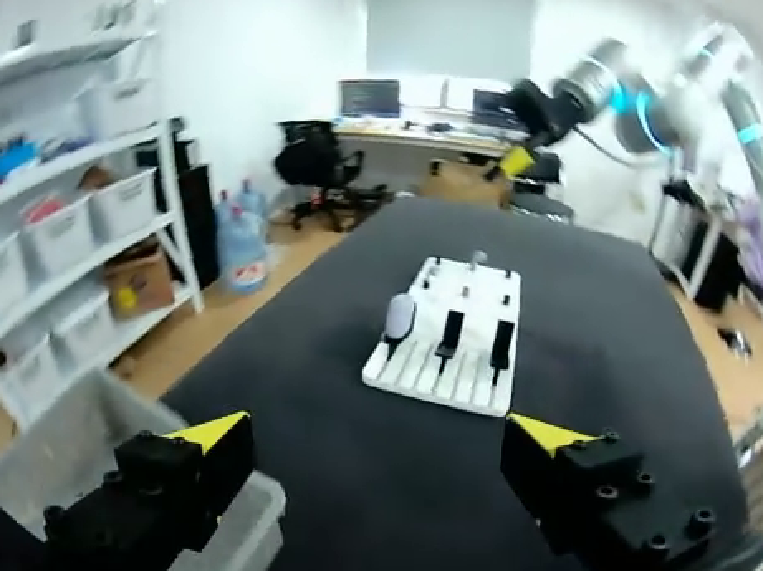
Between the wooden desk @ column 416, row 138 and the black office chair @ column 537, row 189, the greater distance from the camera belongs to the wooden desk.
